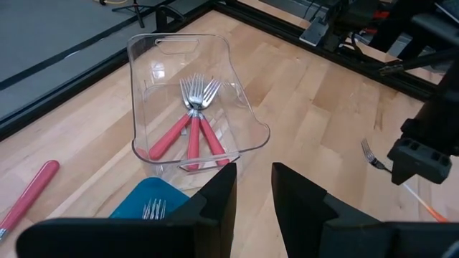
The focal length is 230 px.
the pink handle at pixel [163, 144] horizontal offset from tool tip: 12.1 cm to the left
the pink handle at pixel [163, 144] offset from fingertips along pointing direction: 24.8 cm
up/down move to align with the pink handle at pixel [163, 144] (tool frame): 9.3 cm down
